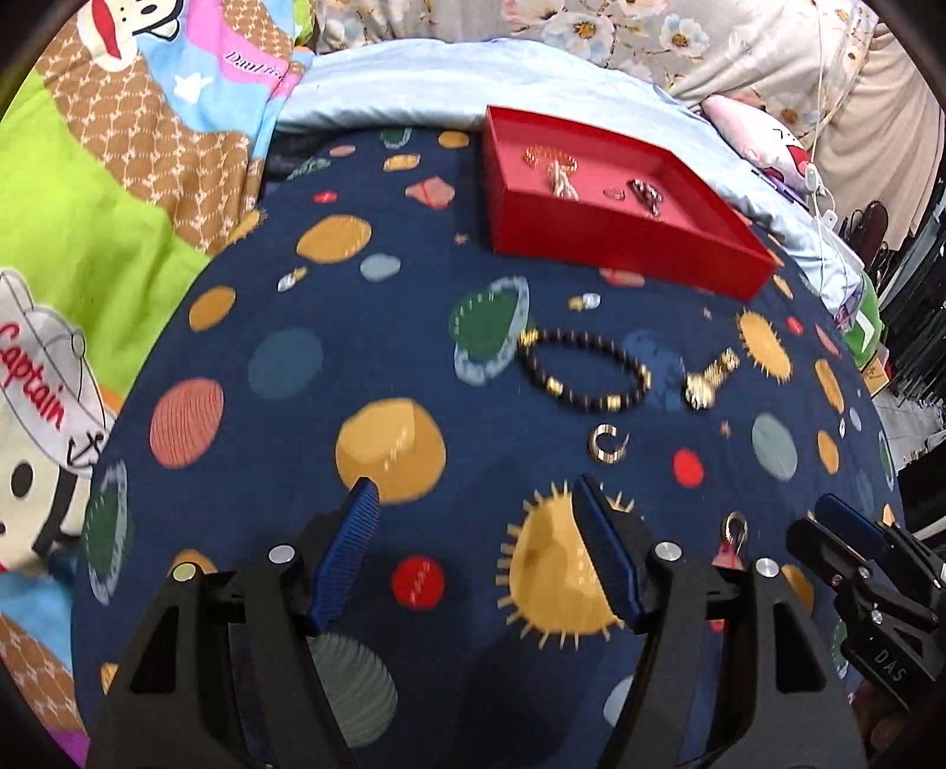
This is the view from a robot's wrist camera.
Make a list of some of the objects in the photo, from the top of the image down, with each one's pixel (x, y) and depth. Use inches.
- ring: [569, 164], 13.3 in
- white tassel: [561, 186], 11.2 in
- red box: [697, 239], 8.0 in
- colorful cartoon blanket: [371, 323], 7.2 in
- gold wristwatch: [699, 390], 7.2 in
- ring: [602, 456], 6.2 in
- red keychain: [734, 530], 5.6 in
- ring: [737, 541], 5.5 in

